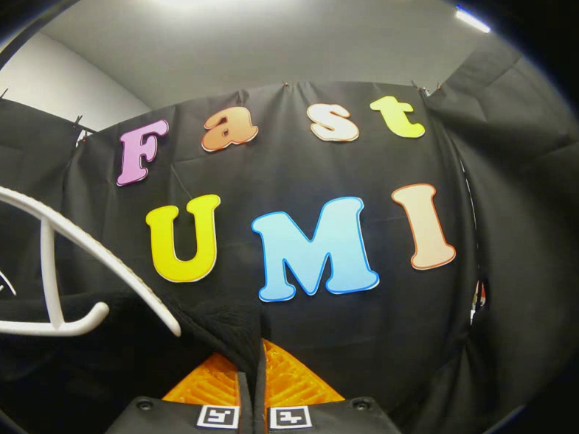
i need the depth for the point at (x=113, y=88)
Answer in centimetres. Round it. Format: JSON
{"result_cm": 163}
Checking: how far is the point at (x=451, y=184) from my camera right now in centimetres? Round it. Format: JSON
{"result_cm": 70}
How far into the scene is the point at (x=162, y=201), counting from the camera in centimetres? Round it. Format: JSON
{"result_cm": 77}
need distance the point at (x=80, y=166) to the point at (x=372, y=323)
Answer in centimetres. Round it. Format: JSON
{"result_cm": 151}
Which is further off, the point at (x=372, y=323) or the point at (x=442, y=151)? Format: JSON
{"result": "point at (x=442, y=151)"}
